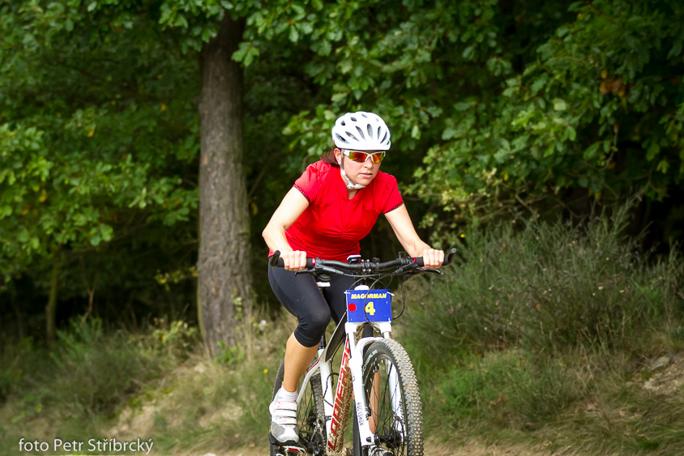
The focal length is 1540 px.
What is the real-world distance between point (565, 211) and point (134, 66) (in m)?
7.36

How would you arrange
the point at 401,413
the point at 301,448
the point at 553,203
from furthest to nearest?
the point at 553,203, the point at 301,448, the point at 401,413

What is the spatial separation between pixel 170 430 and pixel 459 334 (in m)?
4.13

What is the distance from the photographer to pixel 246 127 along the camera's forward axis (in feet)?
77.4

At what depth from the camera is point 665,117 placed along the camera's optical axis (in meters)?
13.1

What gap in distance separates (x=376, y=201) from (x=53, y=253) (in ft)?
53.4

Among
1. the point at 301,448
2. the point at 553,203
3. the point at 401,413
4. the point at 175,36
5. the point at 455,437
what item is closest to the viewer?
the point at 401,413

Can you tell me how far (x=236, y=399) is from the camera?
15531mm

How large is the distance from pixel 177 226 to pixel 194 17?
11.1 metres

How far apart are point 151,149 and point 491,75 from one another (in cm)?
666

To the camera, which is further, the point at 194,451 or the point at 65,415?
the point at 65,415

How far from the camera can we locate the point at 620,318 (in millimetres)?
11984

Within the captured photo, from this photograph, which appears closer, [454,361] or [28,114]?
[454,361]

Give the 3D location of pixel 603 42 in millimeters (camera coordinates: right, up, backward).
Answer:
(2275, 1616, -13391)

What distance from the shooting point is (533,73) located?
50.5 feet

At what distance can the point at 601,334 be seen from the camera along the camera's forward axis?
11727 mm

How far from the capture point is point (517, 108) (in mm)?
15219

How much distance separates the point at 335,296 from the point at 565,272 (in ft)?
11.5

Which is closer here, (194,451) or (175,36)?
(194,451)

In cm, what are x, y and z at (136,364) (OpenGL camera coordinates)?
(-261, -174, -1956)

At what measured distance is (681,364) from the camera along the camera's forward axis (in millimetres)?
11102

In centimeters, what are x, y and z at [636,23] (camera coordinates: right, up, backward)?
(245, 170, -1278)

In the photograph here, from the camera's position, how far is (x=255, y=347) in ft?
56.0
